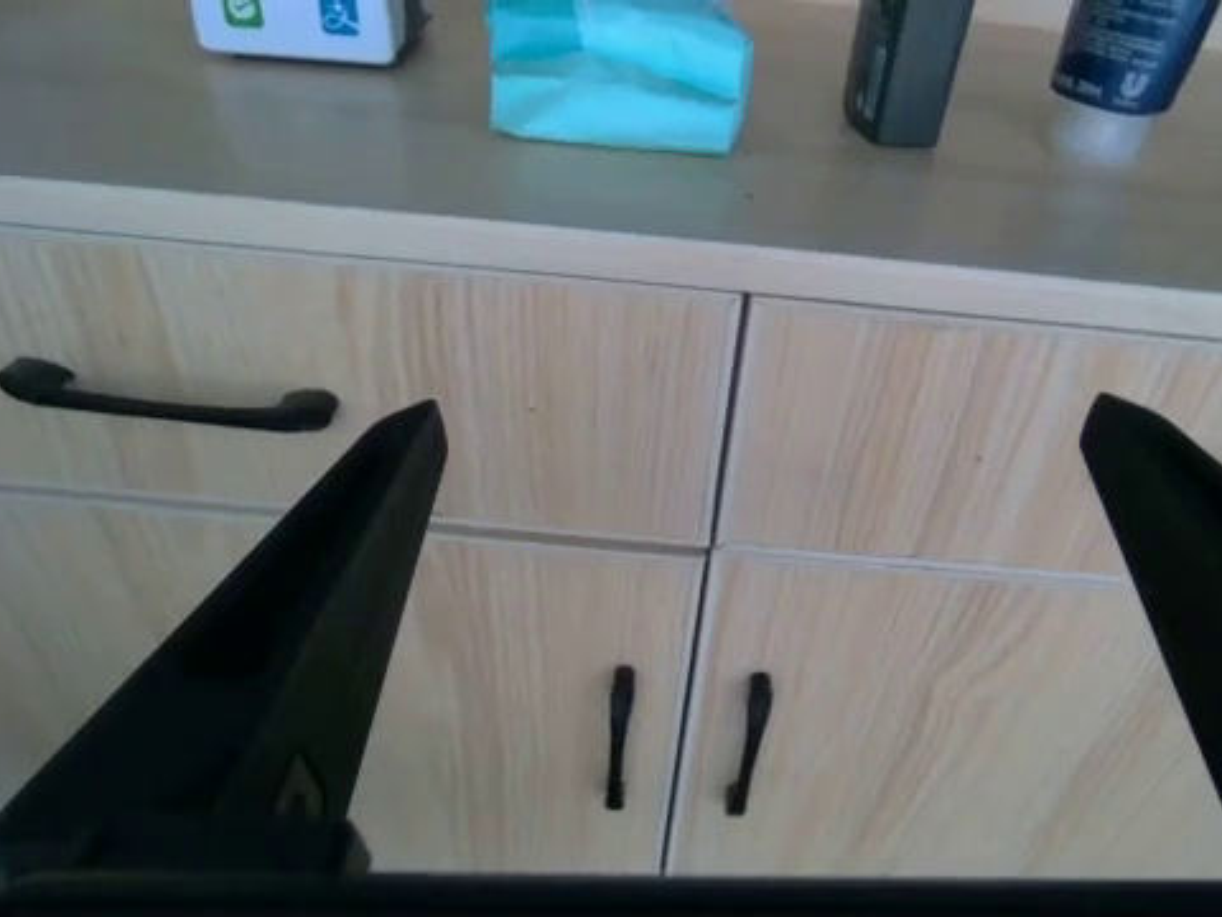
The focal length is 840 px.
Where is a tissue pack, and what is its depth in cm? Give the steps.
Pixel: (617, 62)
Edges: (492, 77), (749, 77)
Apparent size = 749 - 492 = 257 px
Physical size ~ 10.5 cm
Distance = focal length * physical size / apparent size = 840 * 10.5 / 257 = 34.3 cm
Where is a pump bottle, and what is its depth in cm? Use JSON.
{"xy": [912, 62], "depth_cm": 38.3}
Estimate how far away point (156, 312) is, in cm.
32.0
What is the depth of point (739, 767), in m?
0.51
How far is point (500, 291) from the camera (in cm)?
31.4
